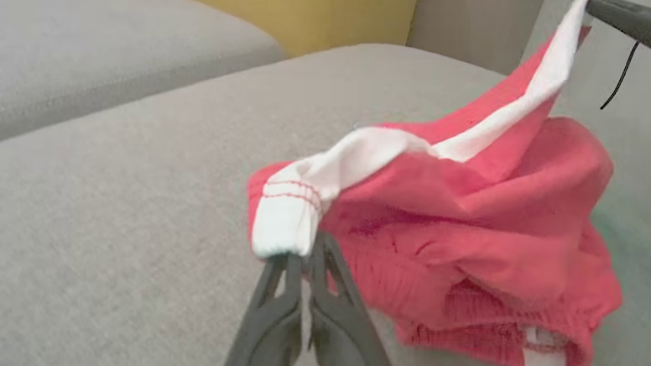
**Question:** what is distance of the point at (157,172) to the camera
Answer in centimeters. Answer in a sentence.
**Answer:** The point at (157,172) has a depth from the camera of 26.8 cm.

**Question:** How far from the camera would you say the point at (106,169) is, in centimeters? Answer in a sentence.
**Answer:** The range from the camera to the point at (106,169) is 26.7 cm.

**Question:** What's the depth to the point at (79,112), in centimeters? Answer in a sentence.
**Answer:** From the lens, the point at (79,112) is about 47.7 cm away.

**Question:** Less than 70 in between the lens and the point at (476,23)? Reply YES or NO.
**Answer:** YES

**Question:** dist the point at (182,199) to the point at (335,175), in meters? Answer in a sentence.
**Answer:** The Euclidean distance from the point at (182,199) to the point at (335,175) measures 0.167 m.

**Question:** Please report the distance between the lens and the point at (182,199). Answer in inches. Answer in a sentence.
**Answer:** The camera sees the point at (182,199) at a depth of 9.7 in.

